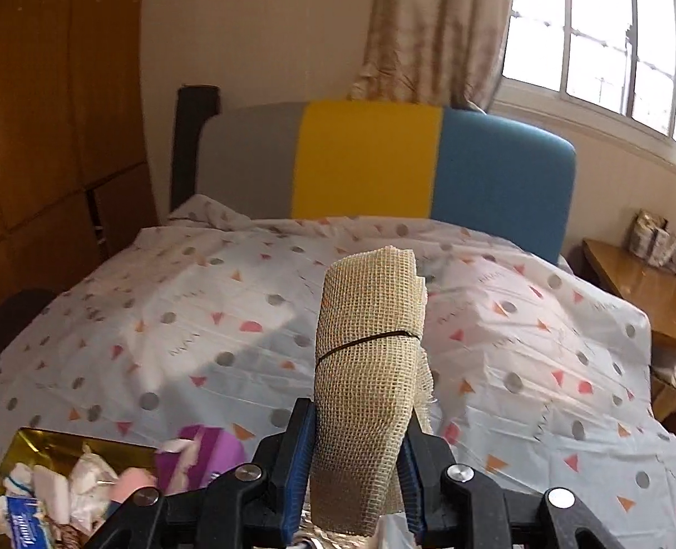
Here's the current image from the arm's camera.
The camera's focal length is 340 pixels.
Of the burlap roll at (369, 373) and the point at (537, 268), the one farther from the camera is the point at (537, 268).
The point at (636, 394) is farther from the camera than the point at (399, 465) by 36 centimeters.
The direct distance between the burlap roll at (369, 373) and the point at (542, 377) works out to 43 centimeters.
The camera sees the point at (542, 377) at a depth of 41 centimeters.
distance from the point at (537, 268) to the point at (613, 472) is roughly 44 centimeters
